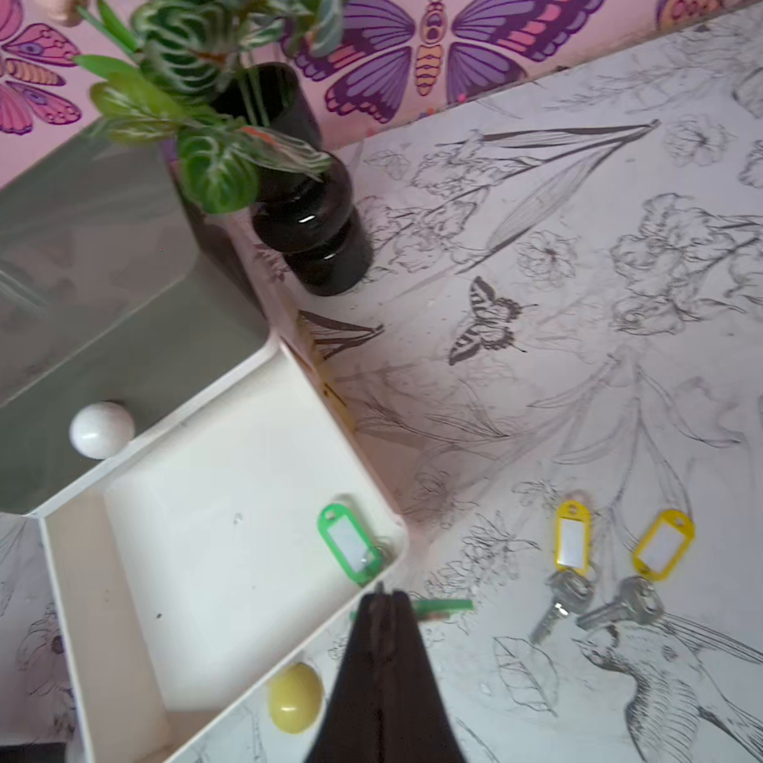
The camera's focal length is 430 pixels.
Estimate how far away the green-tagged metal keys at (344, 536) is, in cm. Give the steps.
True span ≈ 4.9 cm
Edge pixels: (324, 508), (374, 577)
Span in the image = sqrt((374 - 324)^2 + (577 - 508)^2) = 85 px
Depth = focal length * true span / span in the image = 430 * 4.9 / 85 = 24.8 cm
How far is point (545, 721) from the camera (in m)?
0.27
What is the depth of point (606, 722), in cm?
25.8
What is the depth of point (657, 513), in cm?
29.4
